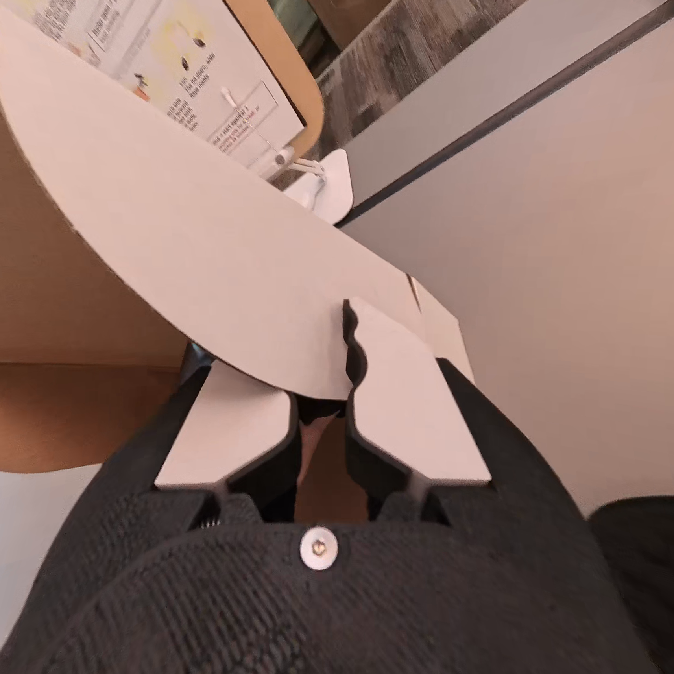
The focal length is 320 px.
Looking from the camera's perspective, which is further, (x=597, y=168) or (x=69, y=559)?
(x=597, y=168)

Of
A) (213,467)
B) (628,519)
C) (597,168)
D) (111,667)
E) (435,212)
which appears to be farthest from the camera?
(435,212)

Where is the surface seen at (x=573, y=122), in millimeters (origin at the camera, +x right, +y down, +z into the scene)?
(233, -213, 318)

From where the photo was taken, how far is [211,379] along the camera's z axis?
0.088 meters

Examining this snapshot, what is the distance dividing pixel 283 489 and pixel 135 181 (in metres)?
0.086

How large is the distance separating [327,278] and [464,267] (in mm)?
249

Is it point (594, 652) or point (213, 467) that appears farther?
point (213, 467)

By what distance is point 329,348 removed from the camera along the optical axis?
118 millimetres

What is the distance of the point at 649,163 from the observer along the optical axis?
0.270 meters

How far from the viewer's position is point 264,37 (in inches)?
12.25

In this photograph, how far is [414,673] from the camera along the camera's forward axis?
1.59 inches

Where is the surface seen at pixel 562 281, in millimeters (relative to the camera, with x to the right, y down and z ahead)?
(194, -49, 282)

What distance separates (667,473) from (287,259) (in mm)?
271

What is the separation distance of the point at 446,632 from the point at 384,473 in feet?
0.090

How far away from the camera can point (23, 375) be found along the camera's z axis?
0.247 meters

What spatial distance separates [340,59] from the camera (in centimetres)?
221.7

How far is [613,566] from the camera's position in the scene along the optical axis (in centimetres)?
20.2

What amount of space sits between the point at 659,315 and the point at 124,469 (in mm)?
328

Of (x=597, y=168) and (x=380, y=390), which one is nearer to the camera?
(x=380, y=390)

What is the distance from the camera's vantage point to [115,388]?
11.94 inches

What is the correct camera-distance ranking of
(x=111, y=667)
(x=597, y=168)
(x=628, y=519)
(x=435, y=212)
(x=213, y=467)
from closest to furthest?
(x=111, y=667), (x=213, y=467), (x=628, y=519), (x=597, y=168), (x=435, y=212)

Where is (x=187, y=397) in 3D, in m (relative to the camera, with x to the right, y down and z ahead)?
(-0.040, 0.016, 0.083)

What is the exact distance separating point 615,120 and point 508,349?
23.3cm
